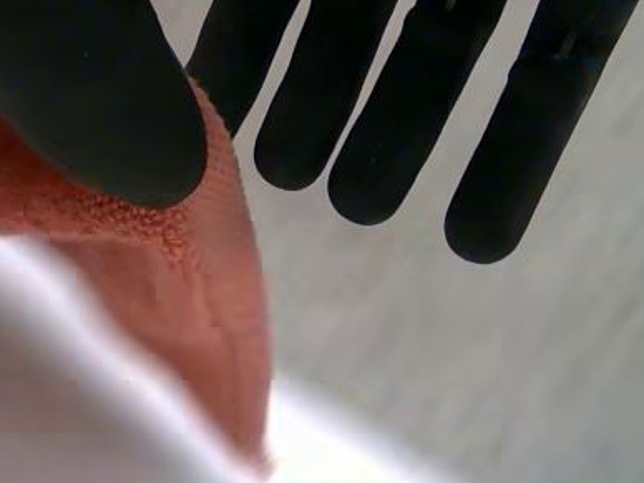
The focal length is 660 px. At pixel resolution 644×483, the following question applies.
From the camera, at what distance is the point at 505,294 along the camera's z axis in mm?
559

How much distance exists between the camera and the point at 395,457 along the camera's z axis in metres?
0.59

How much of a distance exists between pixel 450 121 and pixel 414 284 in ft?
0.46

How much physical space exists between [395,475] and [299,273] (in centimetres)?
20.0

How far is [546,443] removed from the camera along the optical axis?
1.855 ft

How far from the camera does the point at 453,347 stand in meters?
0.57

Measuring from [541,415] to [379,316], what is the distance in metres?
0.16

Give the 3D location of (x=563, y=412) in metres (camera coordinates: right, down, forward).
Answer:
(0.203, 0.144, 0.561)

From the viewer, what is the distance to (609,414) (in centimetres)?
55.5

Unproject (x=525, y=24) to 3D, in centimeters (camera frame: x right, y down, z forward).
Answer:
(16.4, -17.6, 53.7)

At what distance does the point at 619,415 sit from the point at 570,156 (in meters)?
0.22

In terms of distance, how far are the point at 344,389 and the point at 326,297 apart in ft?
0.28

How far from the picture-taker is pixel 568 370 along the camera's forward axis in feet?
1.83

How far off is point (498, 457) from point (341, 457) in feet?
0.45

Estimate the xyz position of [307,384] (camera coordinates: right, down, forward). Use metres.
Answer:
(-0.013, 0.129, 0.591)

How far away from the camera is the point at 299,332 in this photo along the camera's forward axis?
1.928 feet

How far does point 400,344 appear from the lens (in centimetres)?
57.6

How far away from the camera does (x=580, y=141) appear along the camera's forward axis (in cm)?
53.9
